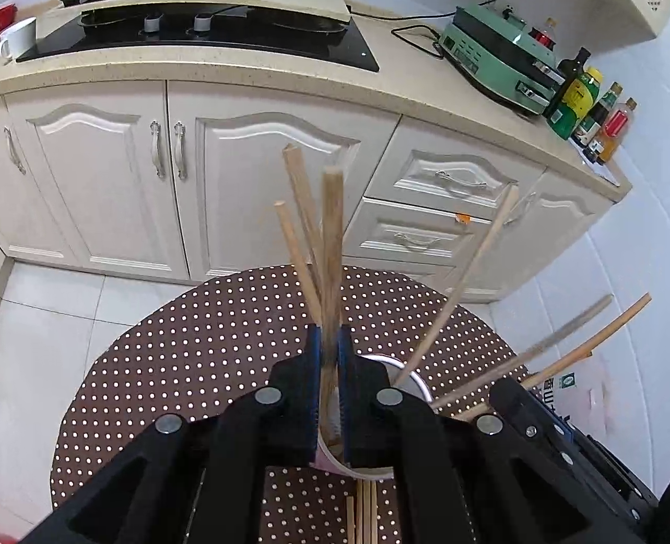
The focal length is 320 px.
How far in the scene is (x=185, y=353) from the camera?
26.2cm

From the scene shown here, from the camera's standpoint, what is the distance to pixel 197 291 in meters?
0.296

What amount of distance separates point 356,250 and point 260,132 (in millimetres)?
429

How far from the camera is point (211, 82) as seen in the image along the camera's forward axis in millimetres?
410

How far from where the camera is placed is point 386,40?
0.623 m

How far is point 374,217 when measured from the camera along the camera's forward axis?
0.733m

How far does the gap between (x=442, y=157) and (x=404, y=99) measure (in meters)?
0.165

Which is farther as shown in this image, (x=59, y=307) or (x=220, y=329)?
(x=59, y=307)

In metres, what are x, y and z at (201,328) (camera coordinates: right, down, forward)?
(-0.123, 0.053, 0.277)

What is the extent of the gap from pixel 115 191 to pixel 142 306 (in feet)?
1.513

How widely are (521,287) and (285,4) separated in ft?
4.025

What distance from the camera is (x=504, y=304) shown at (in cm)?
123.7

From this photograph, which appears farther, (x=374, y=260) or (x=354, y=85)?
(x=374, y=260)

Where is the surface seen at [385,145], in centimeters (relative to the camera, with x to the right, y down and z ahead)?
(9.4, -23.1, 55.7)

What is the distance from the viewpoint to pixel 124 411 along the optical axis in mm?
216

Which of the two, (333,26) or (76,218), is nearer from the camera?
(333,26)

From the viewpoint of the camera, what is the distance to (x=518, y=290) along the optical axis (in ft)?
3.809

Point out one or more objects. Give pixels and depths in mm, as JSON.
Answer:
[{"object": "black stove", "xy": [201, 36], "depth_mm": 405}, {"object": "cup", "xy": [412, 376], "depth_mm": 194}, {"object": "cream counter", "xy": [232, 72], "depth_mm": 395}, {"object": "round dotted table", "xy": [201, 339], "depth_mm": 273}, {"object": "green appliance", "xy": [499, 57], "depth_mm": 528}]
